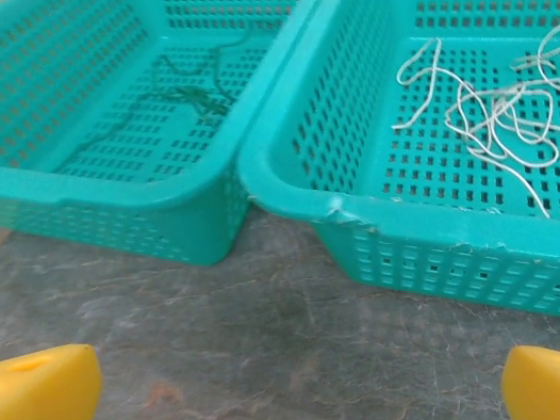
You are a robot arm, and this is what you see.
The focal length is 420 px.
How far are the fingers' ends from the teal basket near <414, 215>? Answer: 2.6 inches
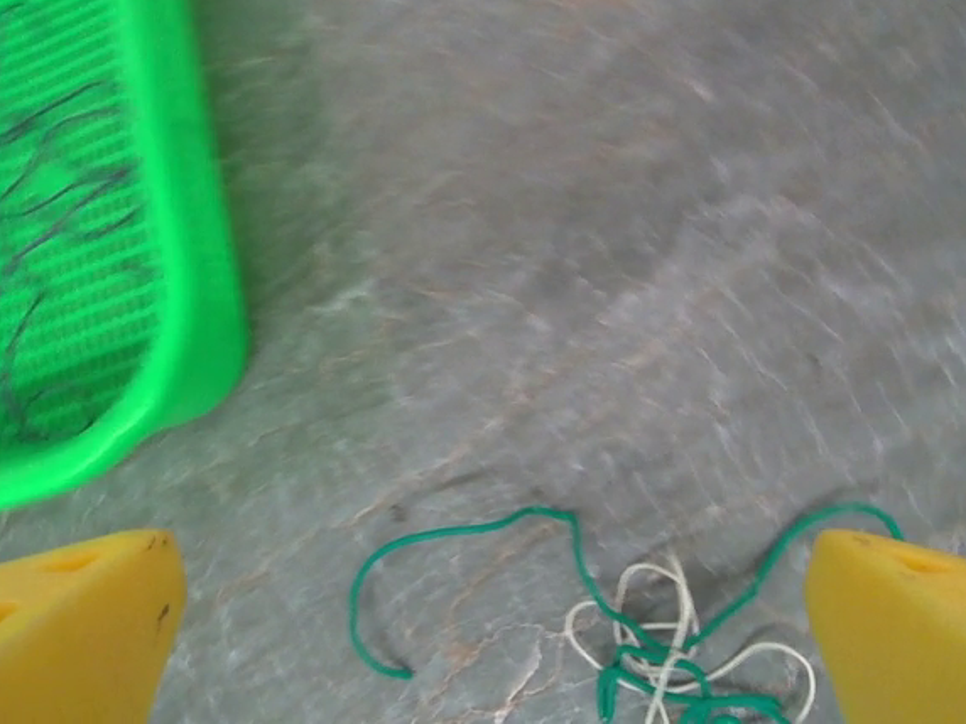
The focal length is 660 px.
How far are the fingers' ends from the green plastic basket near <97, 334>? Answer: 12.4 inches
